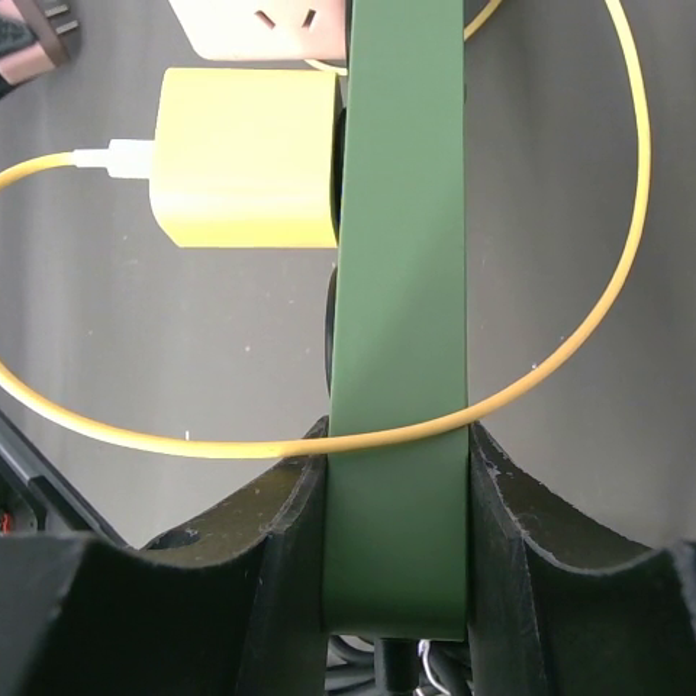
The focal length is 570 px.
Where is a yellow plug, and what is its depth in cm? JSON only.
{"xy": [244, 137], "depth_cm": 14.2}
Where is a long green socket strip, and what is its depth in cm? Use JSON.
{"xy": [395, 576], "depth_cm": 10.8}
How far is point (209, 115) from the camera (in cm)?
14.3
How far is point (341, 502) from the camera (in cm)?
11.1
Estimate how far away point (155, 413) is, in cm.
37.8
